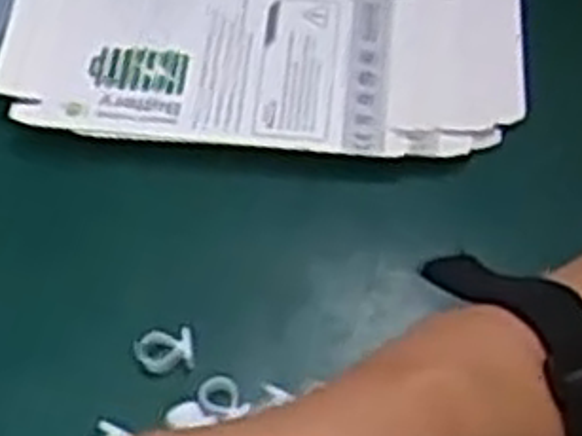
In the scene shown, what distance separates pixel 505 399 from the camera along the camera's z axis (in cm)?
33.9

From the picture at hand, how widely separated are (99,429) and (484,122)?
0.614ft

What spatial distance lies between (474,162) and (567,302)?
135mm

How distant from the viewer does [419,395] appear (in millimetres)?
331

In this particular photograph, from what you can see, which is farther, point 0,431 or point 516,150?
point 516,150

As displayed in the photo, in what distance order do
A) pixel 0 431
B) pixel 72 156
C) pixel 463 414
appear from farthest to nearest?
pixel 72 156 → pixel 0 431 → pixel 463 414

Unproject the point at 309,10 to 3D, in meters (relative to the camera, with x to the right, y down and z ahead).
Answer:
(0.008, -0.085, 0.523)

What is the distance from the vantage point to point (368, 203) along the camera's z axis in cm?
48.8

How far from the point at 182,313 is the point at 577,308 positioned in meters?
0.156

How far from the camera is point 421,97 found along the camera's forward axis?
501 mm

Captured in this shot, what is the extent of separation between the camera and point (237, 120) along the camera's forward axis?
0.496m

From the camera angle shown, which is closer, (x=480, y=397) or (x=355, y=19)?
(x=480, y=397)

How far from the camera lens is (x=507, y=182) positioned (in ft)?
1.618

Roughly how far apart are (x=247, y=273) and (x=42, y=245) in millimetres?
76

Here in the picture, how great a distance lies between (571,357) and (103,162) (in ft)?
0.697

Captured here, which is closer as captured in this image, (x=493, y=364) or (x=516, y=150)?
(x=493, y=364)

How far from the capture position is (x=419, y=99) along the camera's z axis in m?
0.500

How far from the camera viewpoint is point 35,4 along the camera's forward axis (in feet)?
1.710

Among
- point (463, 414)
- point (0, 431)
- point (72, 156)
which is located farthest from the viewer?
point (72, 156)

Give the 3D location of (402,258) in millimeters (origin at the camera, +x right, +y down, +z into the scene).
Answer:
(42, 15, 475)

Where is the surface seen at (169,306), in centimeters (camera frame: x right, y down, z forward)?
(-4.3, 3.1, 46.8)

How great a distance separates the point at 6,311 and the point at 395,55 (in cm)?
17.7

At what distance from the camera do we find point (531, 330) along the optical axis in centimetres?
36.3
